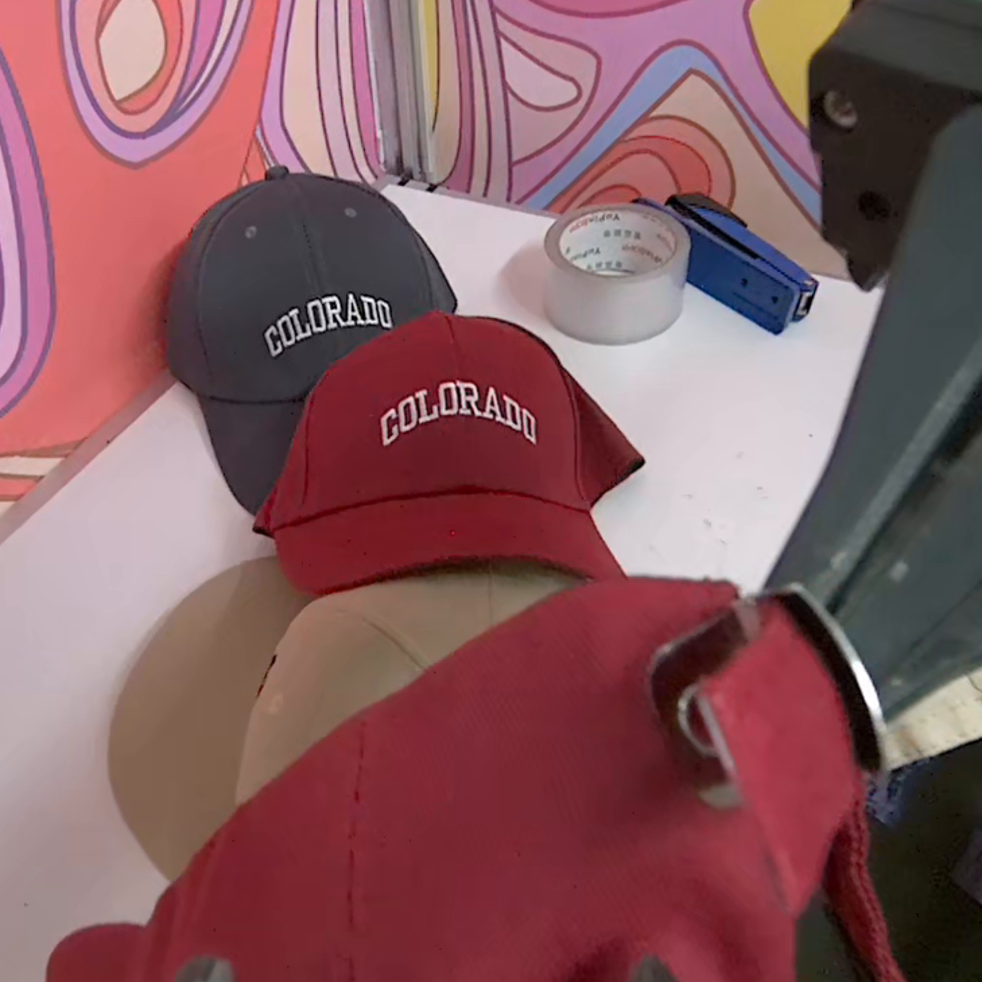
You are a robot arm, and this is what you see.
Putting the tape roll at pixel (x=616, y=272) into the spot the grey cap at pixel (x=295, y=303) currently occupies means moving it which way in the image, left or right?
left
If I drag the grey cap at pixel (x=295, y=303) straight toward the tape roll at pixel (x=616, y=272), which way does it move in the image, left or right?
right
